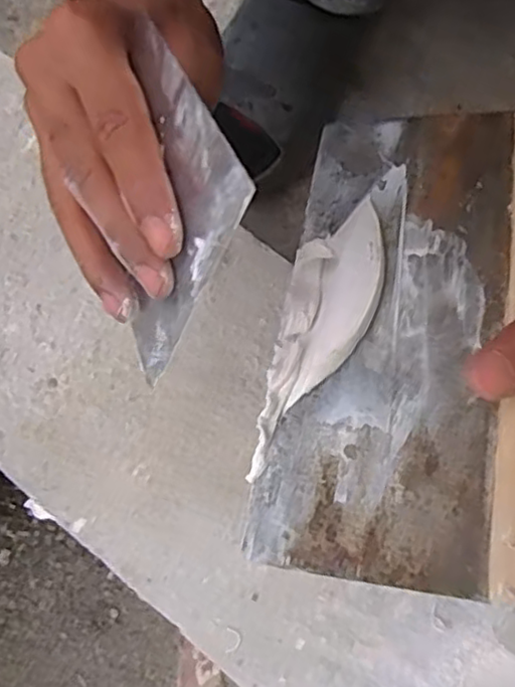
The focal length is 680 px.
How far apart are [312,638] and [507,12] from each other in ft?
1.745

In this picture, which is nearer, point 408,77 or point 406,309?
point 406,309

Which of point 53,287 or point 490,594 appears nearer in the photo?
point 490,594

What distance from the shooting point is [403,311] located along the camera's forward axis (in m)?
0.262

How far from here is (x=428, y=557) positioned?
225 mm

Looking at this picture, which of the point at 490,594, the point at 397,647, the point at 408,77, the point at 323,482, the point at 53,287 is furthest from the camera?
the point at 408,77

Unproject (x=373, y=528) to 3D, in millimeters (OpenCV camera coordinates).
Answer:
(40, 64, 233)

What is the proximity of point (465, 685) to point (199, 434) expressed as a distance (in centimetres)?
19.5

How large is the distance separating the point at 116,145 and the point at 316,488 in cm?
13.6

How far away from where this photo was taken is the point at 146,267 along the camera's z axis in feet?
0.764

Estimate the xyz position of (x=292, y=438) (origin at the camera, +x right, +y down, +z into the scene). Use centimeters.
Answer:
(1.3, 3.5, 25.5)

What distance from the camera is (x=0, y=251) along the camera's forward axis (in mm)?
419

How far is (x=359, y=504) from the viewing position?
0.780 ft

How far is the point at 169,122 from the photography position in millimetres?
219

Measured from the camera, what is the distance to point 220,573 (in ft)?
1.234

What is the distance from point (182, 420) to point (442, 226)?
19.2 cm

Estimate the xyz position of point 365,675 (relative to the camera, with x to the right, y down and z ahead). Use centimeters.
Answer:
(5.8, 17.8, 36.3)

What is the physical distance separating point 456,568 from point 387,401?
6.2 cm

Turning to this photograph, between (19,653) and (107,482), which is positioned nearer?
(107,482)

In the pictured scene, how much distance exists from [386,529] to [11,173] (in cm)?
32.7

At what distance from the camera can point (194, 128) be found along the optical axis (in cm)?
20.4

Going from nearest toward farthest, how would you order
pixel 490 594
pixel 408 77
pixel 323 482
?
pixel 490 594 → pixel 323 482 → pixel 408 77

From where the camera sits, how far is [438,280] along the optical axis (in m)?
0.264
